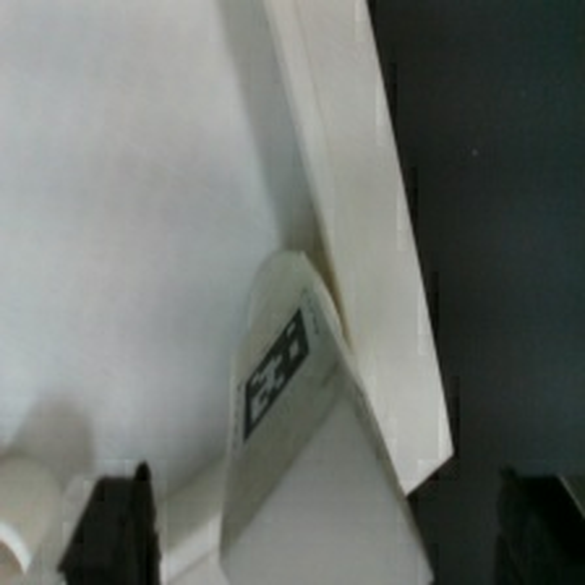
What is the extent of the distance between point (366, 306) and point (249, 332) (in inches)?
1.59

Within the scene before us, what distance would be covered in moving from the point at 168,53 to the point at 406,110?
90 mm

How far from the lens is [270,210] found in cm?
15.9

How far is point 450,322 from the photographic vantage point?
178 millimetres

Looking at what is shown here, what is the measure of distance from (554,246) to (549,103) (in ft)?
0.115

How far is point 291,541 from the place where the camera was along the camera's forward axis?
7.8cm

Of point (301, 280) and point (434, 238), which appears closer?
point (301, 280)

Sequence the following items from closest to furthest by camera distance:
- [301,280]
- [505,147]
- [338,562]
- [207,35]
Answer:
[338,562] < [301,280] < [207,35] < [505,147]

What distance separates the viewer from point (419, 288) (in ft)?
0.469

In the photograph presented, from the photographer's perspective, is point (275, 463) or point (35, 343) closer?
point (275, 463)

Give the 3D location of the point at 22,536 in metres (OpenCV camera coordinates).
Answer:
(-0.096, 0.049, 0.144)

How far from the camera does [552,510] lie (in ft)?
0.242

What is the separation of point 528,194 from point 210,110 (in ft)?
0.433

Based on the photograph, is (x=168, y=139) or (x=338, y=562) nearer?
(x=338, y=562)

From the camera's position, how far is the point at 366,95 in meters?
0.131

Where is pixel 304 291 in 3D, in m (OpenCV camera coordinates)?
(0.002, 0.001, 0.119)

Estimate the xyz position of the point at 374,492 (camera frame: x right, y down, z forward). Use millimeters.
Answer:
(15, 22, 79)

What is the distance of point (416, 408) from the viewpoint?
0.149m

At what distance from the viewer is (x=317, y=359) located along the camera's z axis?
0.090 meters

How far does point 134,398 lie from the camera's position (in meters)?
0.164

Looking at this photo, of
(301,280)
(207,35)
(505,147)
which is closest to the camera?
(301,280)

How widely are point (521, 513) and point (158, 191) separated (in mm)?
128
